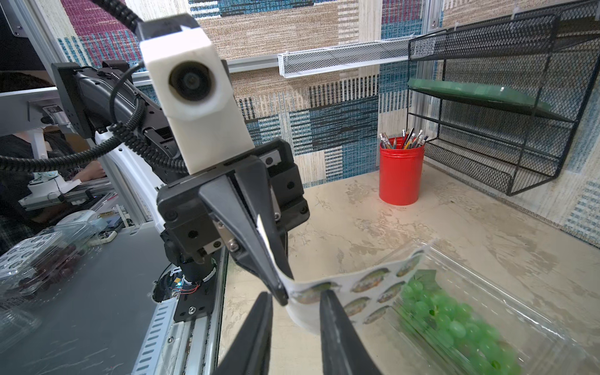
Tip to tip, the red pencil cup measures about 15.2 cm.
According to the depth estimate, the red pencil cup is 54.5 cm from the camera.
